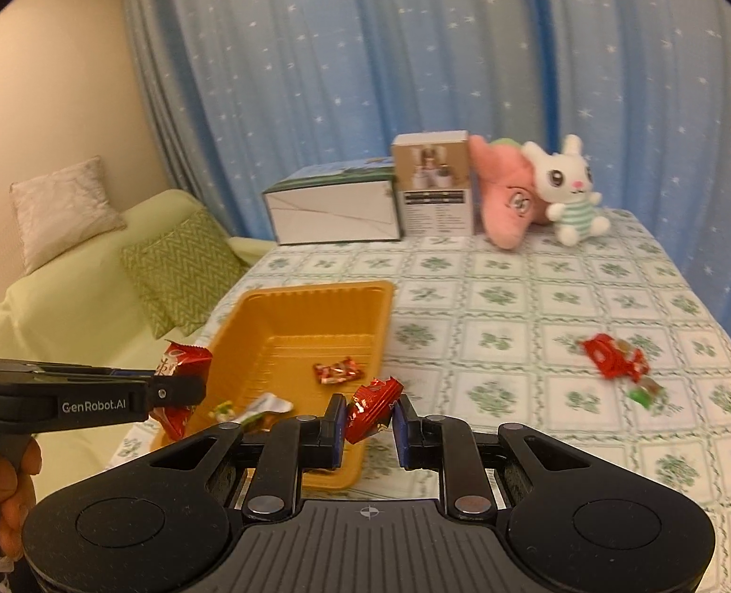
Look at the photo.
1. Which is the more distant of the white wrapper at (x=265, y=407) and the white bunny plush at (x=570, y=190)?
the white bunny plush
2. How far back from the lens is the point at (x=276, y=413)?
36.5 centimetres
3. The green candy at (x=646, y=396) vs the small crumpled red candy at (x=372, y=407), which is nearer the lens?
the small crumpled red candy
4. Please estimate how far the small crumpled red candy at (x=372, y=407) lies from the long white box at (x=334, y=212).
58.8 centimetres
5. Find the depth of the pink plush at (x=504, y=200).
57.8 centimetres
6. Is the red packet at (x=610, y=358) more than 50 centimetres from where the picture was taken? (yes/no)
no
